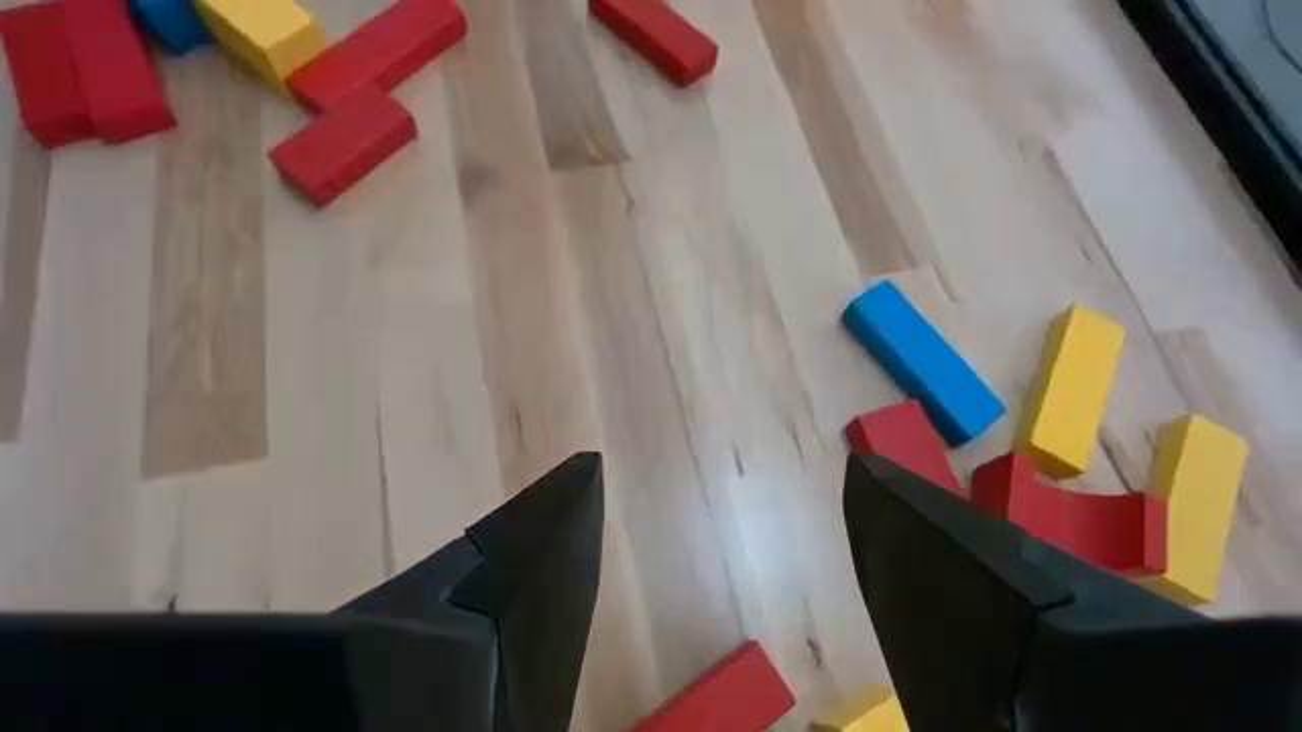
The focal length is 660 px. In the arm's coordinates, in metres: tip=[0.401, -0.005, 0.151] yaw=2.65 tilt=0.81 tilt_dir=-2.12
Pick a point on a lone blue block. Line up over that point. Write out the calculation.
Lone blue block: at (924, 364)
Going straight down, the gripper lands at: (665, 596)
Offset right in the image ~ 0.109 m
Offset up in the image ~ 0.091 m
Image right, in the arm's axes = (cos(yaw), sin(yaw)) = (cos(2.65), sin(2.65)) = (-0.882, 0.472)
Image up, in the arm's axes = (-sin(yaw), cos(yaw)) = (-0.472, -0.882)
Move = offset right * image right + offset up * image up = 0.109 * (-0.882, 0.472) + 0.091 * (-0.472, -0.882) = (-0.139, -0.029) m
Target = tip + move = (0.401, -0.005) + (-0.139, -0.029) = (0.262, -0.034) m
Length of the move = sqrt((-0.139)**2 + (-0.029)**2) = 0.142 m
Lined up already (within 0.02 m)? 0.142 >= 0.02, so no
